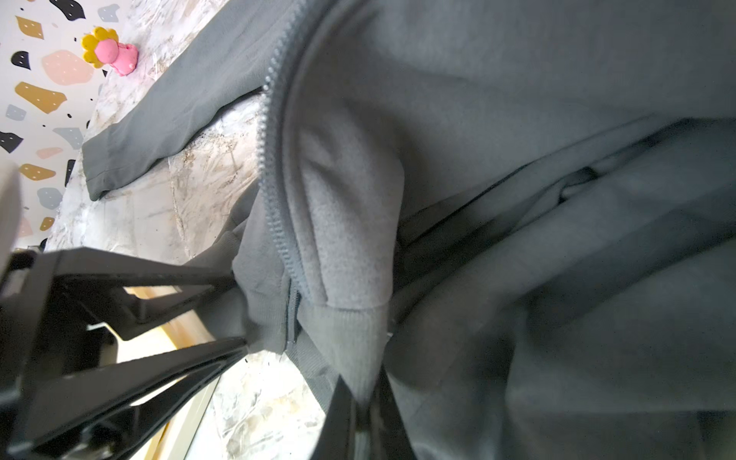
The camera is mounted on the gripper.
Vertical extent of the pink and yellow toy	55 millimetres
